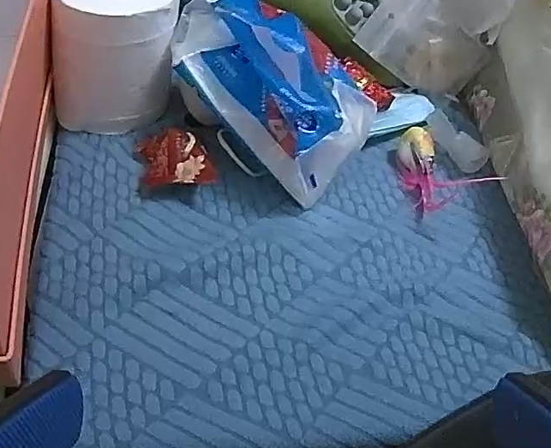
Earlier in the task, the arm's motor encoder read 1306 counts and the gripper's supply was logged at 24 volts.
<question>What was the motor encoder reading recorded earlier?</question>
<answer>The motor encoder reading was 1306 counts.</answer>
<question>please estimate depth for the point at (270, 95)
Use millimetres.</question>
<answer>That's 427 mm.</answer>
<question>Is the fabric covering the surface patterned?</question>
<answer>Yes, the fabric has a raised pattern of stripes and small rounded shapes.</answer>
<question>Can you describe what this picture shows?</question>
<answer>A textured blue cloth surface has shiny wrappers, clear plastic, a white cylindrical item and a small object with pink strands towards the back, with two blue gripper tips at the bottom corners.</answer>
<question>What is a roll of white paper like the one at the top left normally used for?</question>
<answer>It is normally used for wiping or cleaning things up.</answer>
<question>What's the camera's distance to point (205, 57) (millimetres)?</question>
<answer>Depth: 429 mm.</answer>
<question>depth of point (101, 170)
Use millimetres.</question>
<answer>Looks like 438 mm.</answer>
